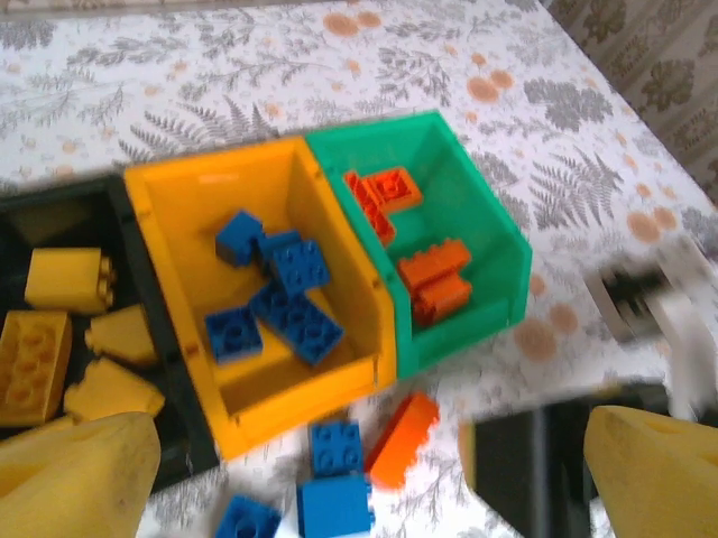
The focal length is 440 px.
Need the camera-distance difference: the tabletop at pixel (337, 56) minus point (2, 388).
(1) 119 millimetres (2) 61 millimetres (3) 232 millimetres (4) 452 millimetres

3

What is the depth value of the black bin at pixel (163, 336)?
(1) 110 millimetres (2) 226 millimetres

2

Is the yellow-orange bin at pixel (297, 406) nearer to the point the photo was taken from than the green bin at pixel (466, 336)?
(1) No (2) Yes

2

